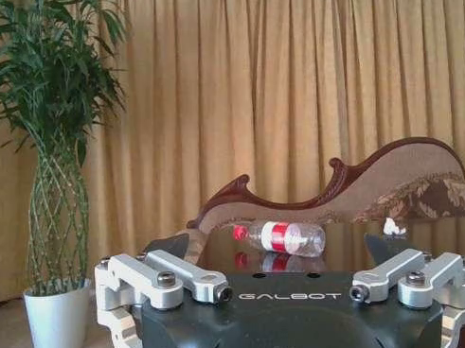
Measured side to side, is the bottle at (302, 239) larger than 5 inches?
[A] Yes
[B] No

B

